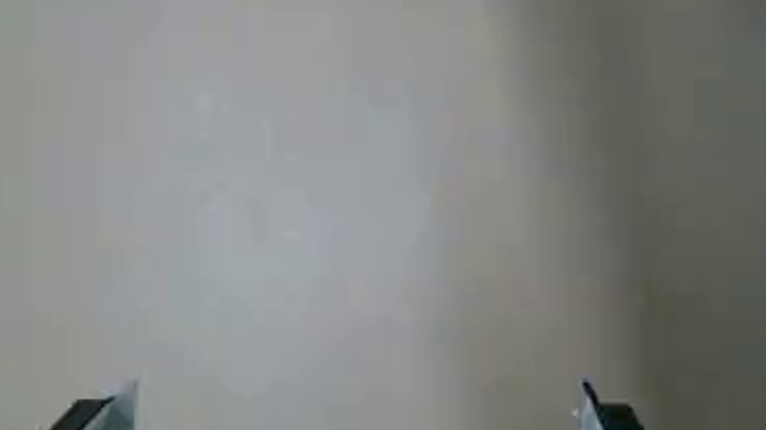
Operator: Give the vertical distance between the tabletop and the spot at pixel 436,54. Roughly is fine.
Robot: 0 inches
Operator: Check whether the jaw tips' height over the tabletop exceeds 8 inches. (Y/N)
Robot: Y
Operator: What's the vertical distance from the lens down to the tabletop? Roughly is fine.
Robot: 22 inches
